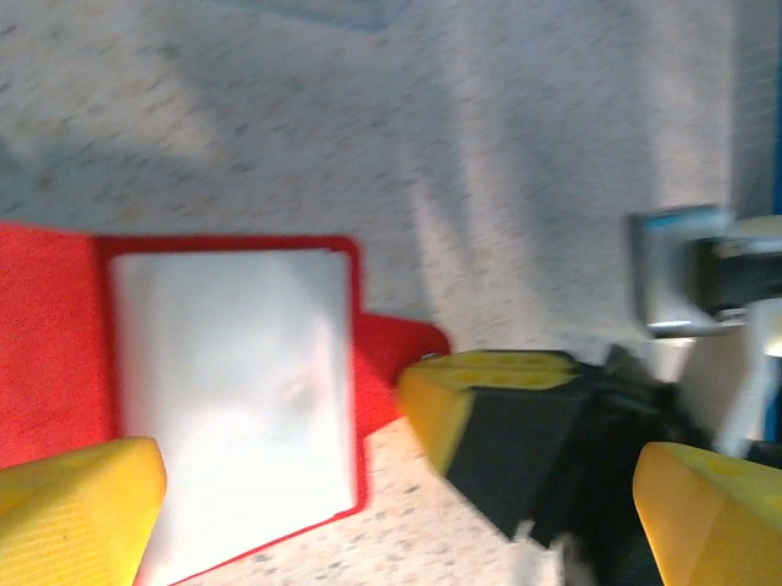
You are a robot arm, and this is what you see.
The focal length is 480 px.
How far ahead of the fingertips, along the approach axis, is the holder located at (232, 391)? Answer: 2.2in
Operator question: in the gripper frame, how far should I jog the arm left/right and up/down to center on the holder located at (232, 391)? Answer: left by 2.1in, then down by 1.1in
